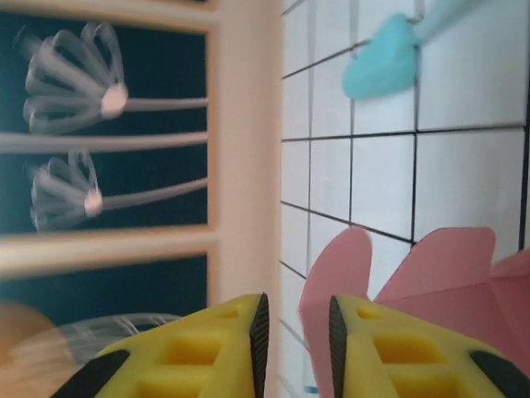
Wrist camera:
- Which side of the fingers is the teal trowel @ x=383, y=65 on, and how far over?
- 8 cm to the right
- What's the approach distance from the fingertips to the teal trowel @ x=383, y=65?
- 29 cm
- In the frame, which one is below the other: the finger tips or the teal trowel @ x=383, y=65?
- the finger tips
